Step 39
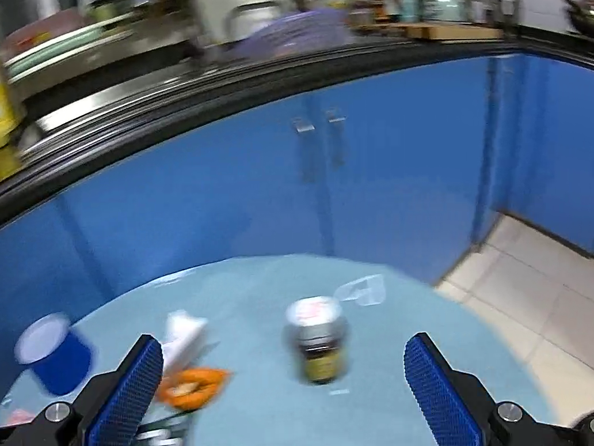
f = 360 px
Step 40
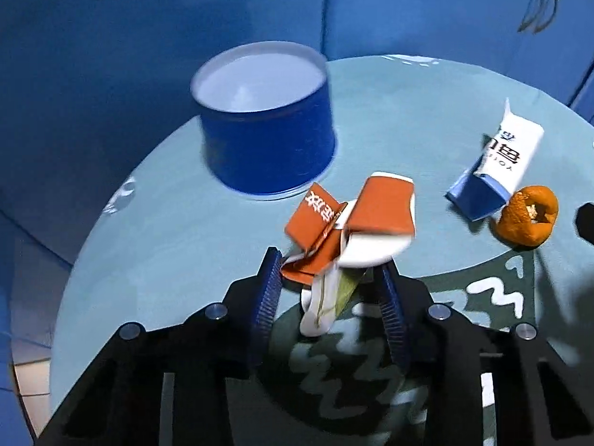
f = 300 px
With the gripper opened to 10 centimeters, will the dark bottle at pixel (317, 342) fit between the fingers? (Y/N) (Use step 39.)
Y
